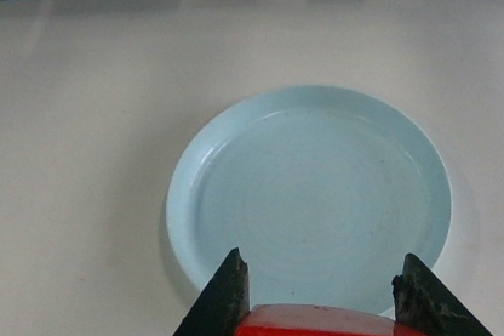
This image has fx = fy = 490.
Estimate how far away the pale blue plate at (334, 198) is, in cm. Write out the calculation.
True span ≈ 18.0 cm
Opposite edges: (171, 183), (451, 209)
Span in the image = √((451 − 171)² + (209 − 183)²) = 281 px
Distance from the camera = focal length × true span / span in the image = 490 × 18.0 / 281 = 31.4 cm
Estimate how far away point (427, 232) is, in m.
0.298
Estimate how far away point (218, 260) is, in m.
0.302
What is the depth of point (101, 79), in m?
0.425
